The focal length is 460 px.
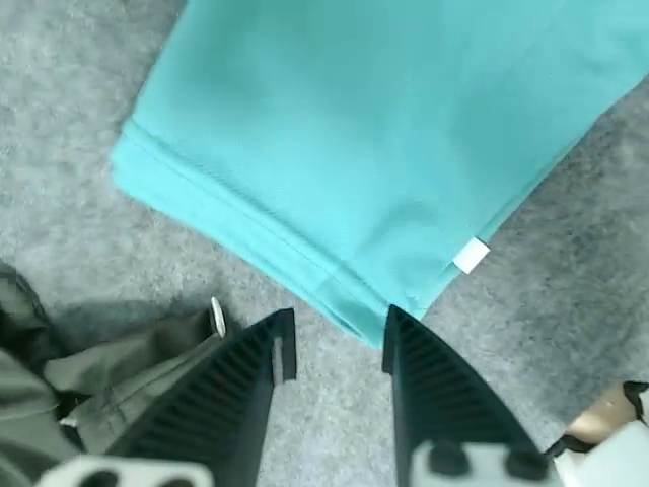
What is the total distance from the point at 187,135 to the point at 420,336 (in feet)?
0.414

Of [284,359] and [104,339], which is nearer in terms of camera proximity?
[284,359]

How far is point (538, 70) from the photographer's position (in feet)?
0.575

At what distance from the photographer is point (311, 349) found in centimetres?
22.6

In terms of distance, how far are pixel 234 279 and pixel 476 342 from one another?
12.0 cm

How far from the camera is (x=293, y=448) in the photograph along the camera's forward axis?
25.1 centimetres

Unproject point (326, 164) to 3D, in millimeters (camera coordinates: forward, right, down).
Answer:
(191, 1, -33)

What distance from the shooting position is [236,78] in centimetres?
17.9

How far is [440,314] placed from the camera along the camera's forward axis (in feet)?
0.711

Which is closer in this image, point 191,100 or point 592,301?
point 191,100

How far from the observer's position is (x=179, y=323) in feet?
0.684

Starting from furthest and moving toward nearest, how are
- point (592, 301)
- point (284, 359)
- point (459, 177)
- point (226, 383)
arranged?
1. point (592, 301)
2. point (459, 177)
3. point (284, 359)
4. point (226, 383)

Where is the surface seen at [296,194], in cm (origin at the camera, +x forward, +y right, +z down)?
(19.6, -1.1, -2.2)

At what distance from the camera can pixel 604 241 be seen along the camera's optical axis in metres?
0.201

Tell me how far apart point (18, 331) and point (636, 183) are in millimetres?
279

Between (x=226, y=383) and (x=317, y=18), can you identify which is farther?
(x=317, y=18)

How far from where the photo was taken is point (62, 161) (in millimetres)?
193

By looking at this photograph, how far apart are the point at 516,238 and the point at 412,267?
0.047 meters

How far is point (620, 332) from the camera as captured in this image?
0.218 meters

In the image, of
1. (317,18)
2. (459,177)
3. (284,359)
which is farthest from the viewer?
(459,177)

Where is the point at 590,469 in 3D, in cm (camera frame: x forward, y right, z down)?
(21.1, 12.4, 10.4)

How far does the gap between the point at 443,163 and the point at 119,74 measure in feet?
0.439

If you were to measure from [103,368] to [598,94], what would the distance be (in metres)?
0.233
